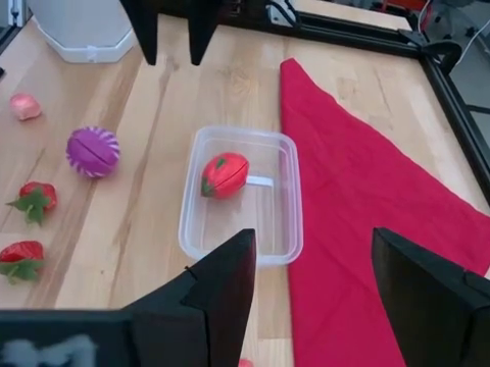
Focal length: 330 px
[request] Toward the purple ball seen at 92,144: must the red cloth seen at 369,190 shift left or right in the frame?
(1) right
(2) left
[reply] 2
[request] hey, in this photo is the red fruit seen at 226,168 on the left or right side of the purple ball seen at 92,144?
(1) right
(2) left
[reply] 1
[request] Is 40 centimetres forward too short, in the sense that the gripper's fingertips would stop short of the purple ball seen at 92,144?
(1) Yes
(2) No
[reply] 2
